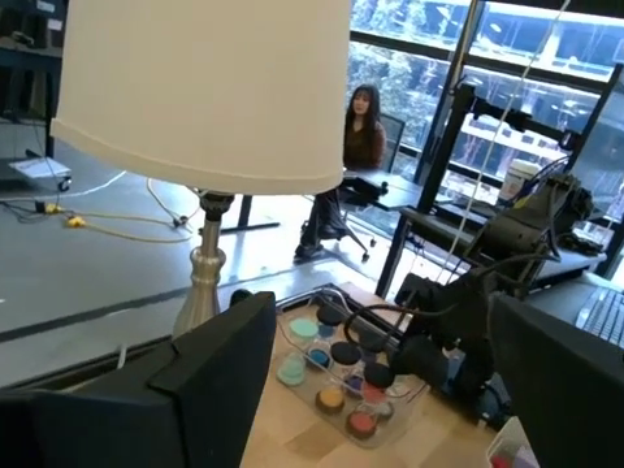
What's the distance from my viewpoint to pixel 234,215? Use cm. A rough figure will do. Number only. 369
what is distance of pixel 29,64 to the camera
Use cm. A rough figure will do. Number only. 276
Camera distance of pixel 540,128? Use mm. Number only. 1165
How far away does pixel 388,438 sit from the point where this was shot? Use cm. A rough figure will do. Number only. 62
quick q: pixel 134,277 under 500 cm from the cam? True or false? True
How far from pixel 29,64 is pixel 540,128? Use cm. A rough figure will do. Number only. 300
